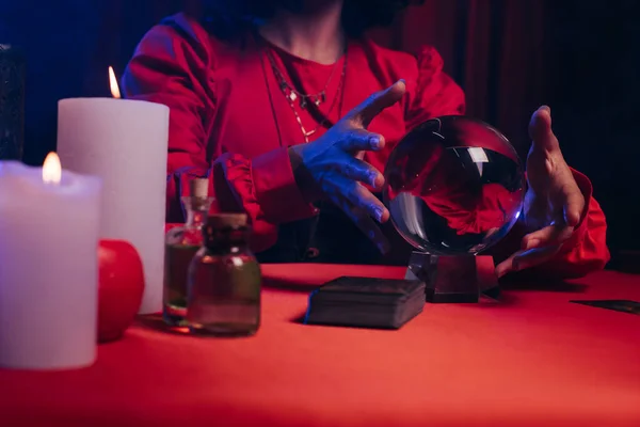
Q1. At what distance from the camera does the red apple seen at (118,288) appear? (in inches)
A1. Depth: 34.8 in.

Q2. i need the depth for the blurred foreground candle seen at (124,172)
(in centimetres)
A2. Estimated at 95.4 cm.

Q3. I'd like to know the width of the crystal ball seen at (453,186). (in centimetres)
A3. Close to 14.1 cm.

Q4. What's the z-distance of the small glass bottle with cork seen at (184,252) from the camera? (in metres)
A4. I'd say 0.958 m.

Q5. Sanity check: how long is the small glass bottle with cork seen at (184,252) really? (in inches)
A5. It measures roughly 4.9 in.

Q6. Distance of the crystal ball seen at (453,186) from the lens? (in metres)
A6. Its depth is about 1.164 m.

